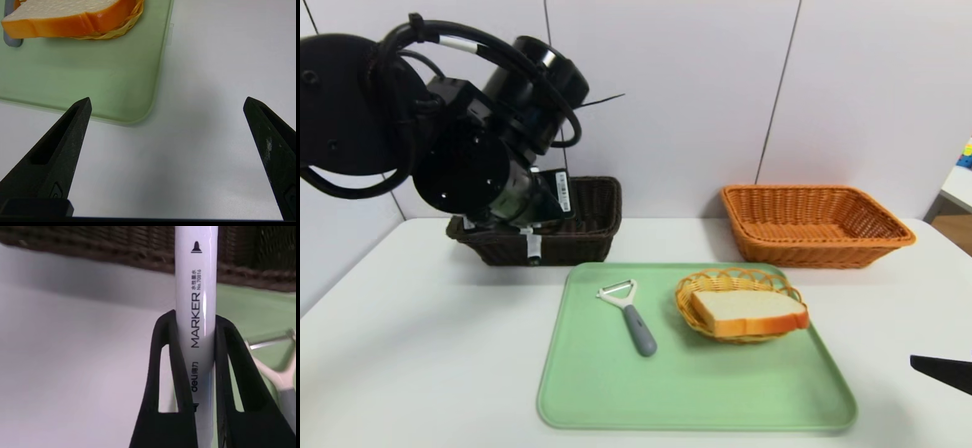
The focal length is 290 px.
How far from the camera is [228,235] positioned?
0.309m

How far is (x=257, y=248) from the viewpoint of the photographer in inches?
11.96

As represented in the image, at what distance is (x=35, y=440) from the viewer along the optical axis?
0.994 feet

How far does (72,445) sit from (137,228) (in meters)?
0.236

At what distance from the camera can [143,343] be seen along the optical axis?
0.315m

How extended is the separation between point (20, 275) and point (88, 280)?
75 mm

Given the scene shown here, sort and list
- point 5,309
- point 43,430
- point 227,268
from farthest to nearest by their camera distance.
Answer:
1. point 5,309
2. point 43,430
3. point 227,268

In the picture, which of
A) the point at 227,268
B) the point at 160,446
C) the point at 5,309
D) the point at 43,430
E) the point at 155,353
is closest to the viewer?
the point at 160,446

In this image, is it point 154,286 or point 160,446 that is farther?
point 154,286

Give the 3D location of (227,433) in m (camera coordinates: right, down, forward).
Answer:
(0.027, 0.033, 0.100)

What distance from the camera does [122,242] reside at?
1.033ft

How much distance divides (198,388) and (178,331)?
31 millimetres

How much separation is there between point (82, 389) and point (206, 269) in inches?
8.56

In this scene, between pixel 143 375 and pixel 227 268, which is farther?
pixel 143 375

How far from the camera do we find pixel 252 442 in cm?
9.1

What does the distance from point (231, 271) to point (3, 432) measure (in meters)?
0.268

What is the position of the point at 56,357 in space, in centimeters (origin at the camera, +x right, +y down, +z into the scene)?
(-9.5, 2.2, 31.6)

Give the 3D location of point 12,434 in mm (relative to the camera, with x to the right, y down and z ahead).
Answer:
(-135, 98, 305)

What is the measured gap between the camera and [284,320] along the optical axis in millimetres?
311

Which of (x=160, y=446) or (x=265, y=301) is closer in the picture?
(x=160, y=446)

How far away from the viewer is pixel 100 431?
0.991 feet

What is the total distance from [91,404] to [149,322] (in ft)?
0.342

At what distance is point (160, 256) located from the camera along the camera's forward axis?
22.1 centimetres
